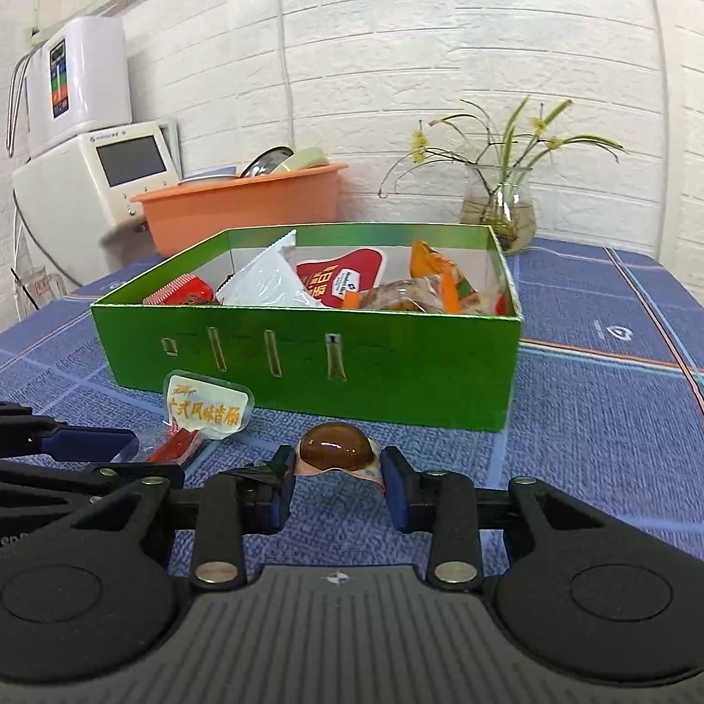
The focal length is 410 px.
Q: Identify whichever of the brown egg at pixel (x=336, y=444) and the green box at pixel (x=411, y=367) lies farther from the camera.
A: The green box.
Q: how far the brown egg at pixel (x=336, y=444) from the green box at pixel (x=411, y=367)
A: About 8.2 cm.
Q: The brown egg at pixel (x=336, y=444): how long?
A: About 2.4 cm.
